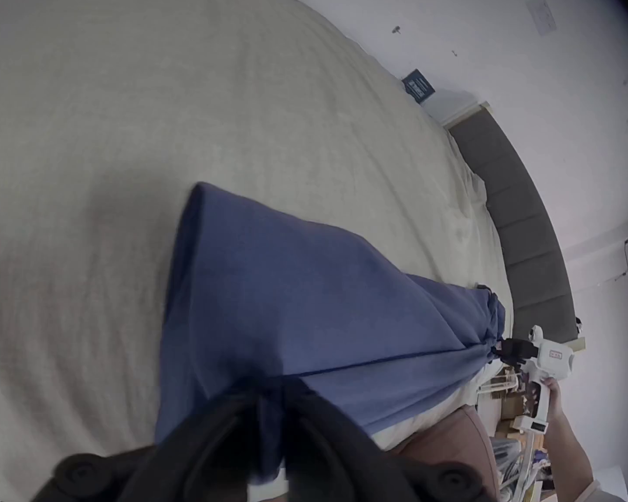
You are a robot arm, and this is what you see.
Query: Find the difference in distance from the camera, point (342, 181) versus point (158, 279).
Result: approx. 12.3 centimetres
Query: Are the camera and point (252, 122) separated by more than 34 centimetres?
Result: no
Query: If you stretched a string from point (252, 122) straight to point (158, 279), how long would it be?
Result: approx. 13.2 centimetres
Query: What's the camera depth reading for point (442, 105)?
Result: approx. 110.4 centimetres
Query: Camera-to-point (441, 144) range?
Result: approx. 76.0 centimetres
